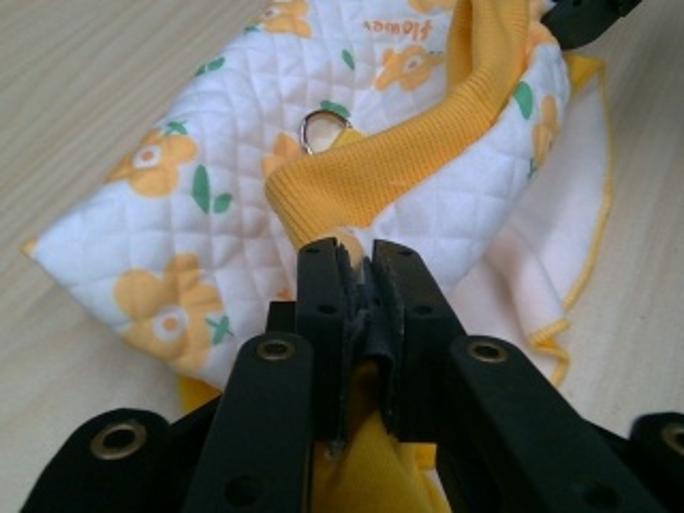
What's the camera depth reading for the surface at x=323, y=420, in cm?
7.8 centimetres
Tell me if the surface at x=612, y=146 is nearer to the camera than 30 centimetres. Answer yes or no.
Yes
Tell me how far it is between the surface at x=208, y=296 and the surface at x=612, y=146. Use cm.
18.5 centimetres
depth from camera for the surface at x=642, y=366
Use cm.
15.6 centimetres
I'd like the distance from the camera to the surface at x=208, y=195. Use cm.
11.7 centimetres
ok so the surface at x=208, y=296 and the surface at x=588, y=274, which one is further away from the camera in this shot
The surface at x=588, y=274
